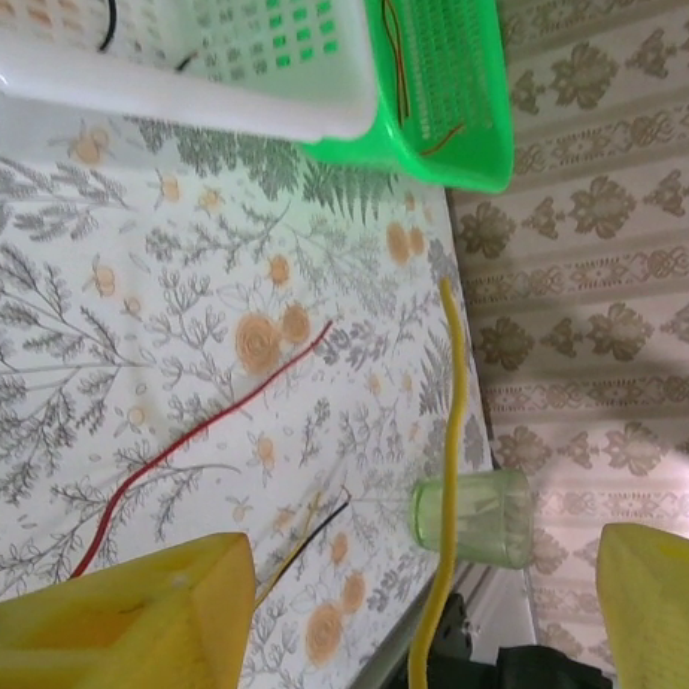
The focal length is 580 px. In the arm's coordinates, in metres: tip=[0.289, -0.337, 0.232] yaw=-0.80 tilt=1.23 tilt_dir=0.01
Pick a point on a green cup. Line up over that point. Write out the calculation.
Green cup: pixel (494, 500)
Spot straight below the gripper: left of the image
Gap right in the image ≈ 0.372 m
Gap up in the image ≈ 0.021 m
Image right, in the arm's axes = (cos(yaw), sin(yaw)) = (cos(-0.80), sin(-0.80)) = (0.697, -0.717)
Image up, in the arm's axes = (-sin(yaw), cos(yaw)) = (0.717, 0.697)
Move = gap right × image right + gap up × image up = 0.372 × (0.697, -0.717) + 0.021 × (0.717, 0.697) = (0.274, -0.252) m
Goal = tip + move = (0.289, -0.337) + (0.274, -0.252) = (0.563, -0.589) m
Distance to move = √(0.274² + (-0.252)²) = 0.372 m
Lined up before the move (within 0.02 m)? 0.372 ≥ 0.02, so no
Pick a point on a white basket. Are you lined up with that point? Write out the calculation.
White basket: pixel (282, 58)
Spot straight below the gripper: left of the image
Gap right in the image ≈ 0.103 m
Gap up in the image ≈ 0.245 m
Image right, in the arm's axes = (cos(yaw), sin(yaw)) = (cos(-0.80), sin(-0.80)) = (0.697, -0.717)
Image up, in the arm's axes = (-sin(yaw), cos(yaw)) = (0.717, 0.697)
Move = gap right × image right + gap up × image up = 0.103 × (0.697, -0.717) + 0.245 × (0.717, 0.697) = (0.247, 0.097) m
Goal = tip + move = (0.289, -0.337) + (0.247, 0.097) = (0.536, -0.240) m
Distance to move = √(0.247² + 0.097²) = 0.265 m
Lined up (within 0.02 m)? 0.265 ≥ 0.02, so no
